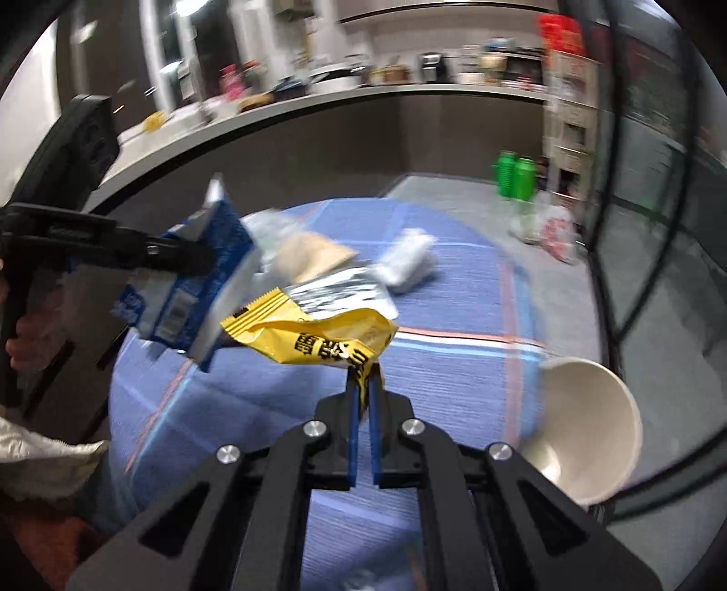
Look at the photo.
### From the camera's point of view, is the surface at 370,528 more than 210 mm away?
No

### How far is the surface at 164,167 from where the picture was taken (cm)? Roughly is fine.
60 cm

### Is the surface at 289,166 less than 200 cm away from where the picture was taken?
Yes

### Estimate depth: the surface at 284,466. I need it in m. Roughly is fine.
0.06 m

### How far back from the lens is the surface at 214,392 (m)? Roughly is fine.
0.22 m

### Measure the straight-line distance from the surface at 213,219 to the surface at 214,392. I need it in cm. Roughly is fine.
16 cm

